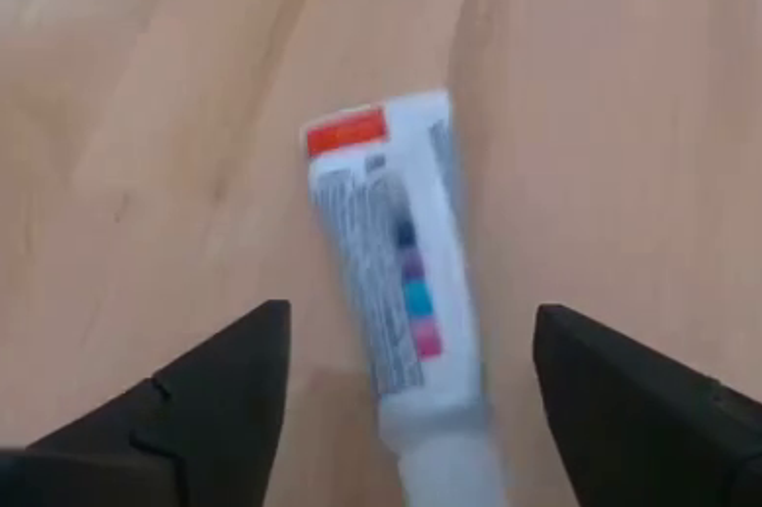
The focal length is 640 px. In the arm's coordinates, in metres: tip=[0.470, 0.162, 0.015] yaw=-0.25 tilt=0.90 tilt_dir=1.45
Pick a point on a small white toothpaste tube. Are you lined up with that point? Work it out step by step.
Small white toothpaste tube: pixel (424, 337)
Going straight down, the gripper lands at: (428, 334)
Offset right in the picture ≈ -0.001 m
Offset up in the picture ≈ 0.000 m
Picture right, in the arm's axes = (cos(yaw), sin(yaw)) = (cos(-0.25), sin(-0.25)) = (0.969, -0.247)
Picture up, in the arm's axes = (-sin(yaw), cos(yaw)) = (0.247, 0.969)
Move = offset right × picture right + offset up × picture up = -0.001 × (0.969, -0.247) + 0.000 × (0.247, 0.969) = (-0.001, 0.000) m
New position = tip + move = (0.470, 0.162) + (-0.001, 0.000) = (0.469, 0.162) m
Length of the move = √((-0.001)² + 0.000²) = 0.001 m
Lined up (within 0.02 m)? 0.001 < 0.02, so yes
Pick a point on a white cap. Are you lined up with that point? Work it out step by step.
White cap: pixel (451, 466)
Going straight down, the gripper lands at: (428, 334)
Offset right in the picture ≈ 0.002 m
Offset up in the picture ≈ -0.020 m
Picture right, in the arm's axes = (cos(yaw), sin(yaw)) = (cos(-0.25), sin(-0.25)) = (0.969, -0.247)
Picture up, in the arm's axes = (-sin(yaw), cos(yaw)) = (0.247, 0.969)
Move = offset right × picture right + offset up × picture up = 0.002 × (0.969, -0.247) + (-0.020) × (0.247, 0.969) = (-0.003, -0.020) m
New position = tip + move = (0.470, 0.162) + (-0.003, -0.020) = (0.467, 0.142) m
Length of the move = √((-0.003)² + (-0.020)²) = 0.02022 m
Lined up (within 0.02 m)? 0.02022 ≥ 0.02, so no
